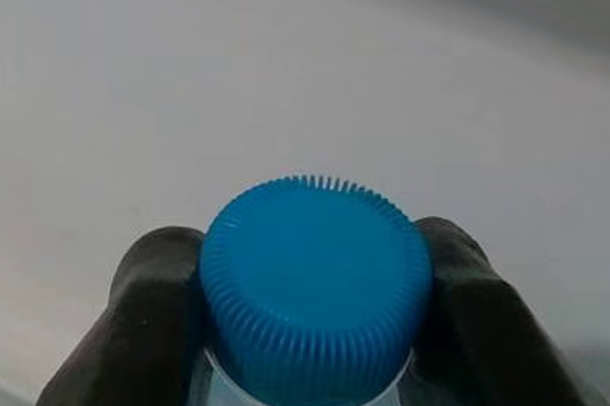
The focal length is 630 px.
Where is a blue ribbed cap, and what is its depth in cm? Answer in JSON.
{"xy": [312, 267], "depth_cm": 7.6}
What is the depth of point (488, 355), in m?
0.065
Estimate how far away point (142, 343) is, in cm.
6.5
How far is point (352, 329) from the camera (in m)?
0.072
